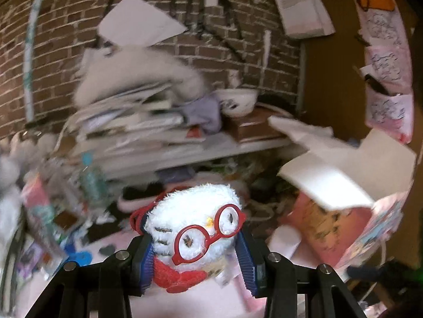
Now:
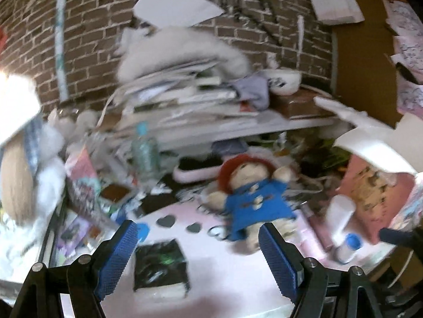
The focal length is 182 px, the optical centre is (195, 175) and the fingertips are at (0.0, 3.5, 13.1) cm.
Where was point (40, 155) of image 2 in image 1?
out of view
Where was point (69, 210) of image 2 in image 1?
[28, 236]
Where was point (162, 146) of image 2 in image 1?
[107, 176]
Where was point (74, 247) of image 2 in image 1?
[31, 270]
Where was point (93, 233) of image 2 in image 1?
[45, 259]
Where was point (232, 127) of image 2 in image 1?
[177, 154]
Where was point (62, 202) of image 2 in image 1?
[21, 228]
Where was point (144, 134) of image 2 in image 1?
[89, 164]
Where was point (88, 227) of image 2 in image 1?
[41, 253]
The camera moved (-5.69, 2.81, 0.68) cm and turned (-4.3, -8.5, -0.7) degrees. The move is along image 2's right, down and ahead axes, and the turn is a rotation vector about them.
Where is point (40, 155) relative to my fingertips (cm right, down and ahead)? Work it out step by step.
Match in image 1: out of view, so can't triangulate
Depth by eye ≈ 19.0 cm
Right of the camera ≈ -22.3 cm
Down from the camera ≈ -2.9 cm
From the fingertips = (right, down, depth) − fingertips = (-22.3, -2.9, 19.0) − (0.0, 3.5, 13.1) = (-22.3, -6.4, 5.9) cm
Between the fingers? no
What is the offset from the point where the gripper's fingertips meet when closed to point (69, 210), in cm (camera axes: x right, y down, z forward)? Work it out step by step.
Match in image 1: (28, 236)
Lens distortion: too large to triangulate
Depth by eye ≈ 25.3 cm
Right of the camera ≈ -21.6 cm
Down from the camera ≈ 6.1 cm
From the fingertips = (right, down, depth) − fingertips = (-21.6, 6.1, 25.3) − (0.0, 3.5, 13.1) = (-21.6, 2.6, 12.2) cm
Between the fingers? no
